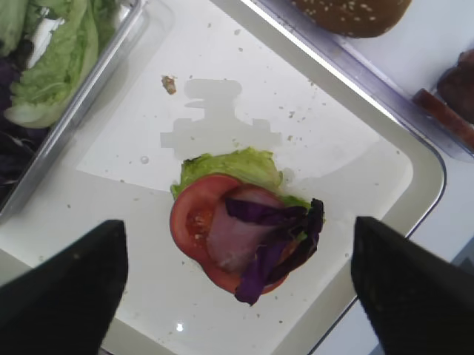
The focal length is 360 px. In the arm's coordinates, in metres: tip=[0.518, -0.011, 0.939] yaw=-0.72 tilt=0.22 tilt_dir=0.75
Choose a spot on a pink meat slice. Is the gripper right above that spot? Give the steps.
Pink meat slice: at (234, 239)
Where the gripper would land: (233, 175)
Error right in the image ≈ 0.000 m
Error up in the image ≈ -0.040 m
Image right, in the arm's axes = (cos(yaw), sin(yaw)) = (cos(-0.72), sin(-0.72)) = (0.752, -0.659)
Image up, in the arm's axes = (-sin(yaw), cos(yaw)) = (0.659, 0.752)
Move = error right · image right + error up · image up = 0.000 · (0.752, -0.659) + (-0.040) · (0.659, 0.752) = (-0.026, -0.030) m
Target = tip + move = (0.518, -0.011) + (-0.026, -0.030) = (0.492, -0.041) m
Distance to move = √((-0.026)² + (-0.030)²) = 0.040 m
Lined up (within 0.02 m)? 0.040 ≥ 0.02, so no
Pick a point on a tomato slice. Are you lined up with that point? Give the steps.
Tomato slice: at (195, 206)
Where the gripper would land: (233, 175)
Error right in the image ≈ -0.025 m
Error up in the image ≈ -0.021 m
Image right, in the arm's axes = (cos(yaw), sin(yaw)) = (cos(-0.72), sin(-0.72)) = (0.752, -0.659)
Image up, in the arm's axes = (-sin(yaw), cos(yaw)) = (0.659, 0.752)
Move = error right · image right + error up · image up = -0.025 · (0.752, -0.659) + (-0.021) · (0.659, 0.752) = (-0.033, 0.001) m
Target = tip + move = (0.518, -0.011) + (-0.033, 0.001) = (0.485, -0.010) m
Distance to move = √((-0.033)² + 0.001²) = 0.033 m
Lined up (within 0.02 m)? 0.033 ≥ 0.02, so no
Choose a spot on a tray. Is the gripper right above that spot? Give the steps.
Tray: at (343, 154)
Where the gripper would land: (233, 175)
Error right in the image ≈ 0.081 m
Error up in the image ≈ 0.009 m
Image right, in the arm's axes = (cos(yaw), sin(yaw)) = (cos(-0.72), sin(-0.72)) = (0.752, -0.659)
Image up, in the arm's axes = (-sin(yaw), cos(yaw)) = (0.659, 0.752)
Move = error right · image right + error up · image up = 0.081 · (0.752, -0.659) + 0.009 · (0.659, 0.752) = (0.067, -0.047) m
Target = tip + move = (0.518, -0.011) + (0.067, -0.047) = (0.585, -0.058) m
Distance to move = √(0.067² + (-0.047)²) = 0.082 m
Lined up (within 0.02 m)? 0.082 ≥ 0.02, so no
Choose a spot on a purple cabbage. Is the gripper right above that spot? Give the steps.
Purple cabbage: at (264, 271)
Where the gripper would land: (233, 175)
Error right in the image ≈ 0.018 m
Error up in the image ≈ -0.059 m
Image right, in the arm's axes = (cos(yaw), sin(yaw)) = (cos(-0.72), sin(-0.72)) = (0.752, -0.659)
Image up, in the arm's axes = (-sin(yaw), cos(yaw)) = (0.659, 0.752)
Move = error right · image right + error up · image up = 0.018 · (0.752, -0.659) + (-0.059) · (0.659, 0.752) = (-0.025, -0.056) m
Target = tip + move = (0.518, -0.011) + (-0.025, -0.056) = (0.493, -0.067) m
Distance to move = √((-0.025)² + (-0.056)²) = 0.061 m
Lined up (within 0.02 m)? 0.061 ≥ 0.02, so no
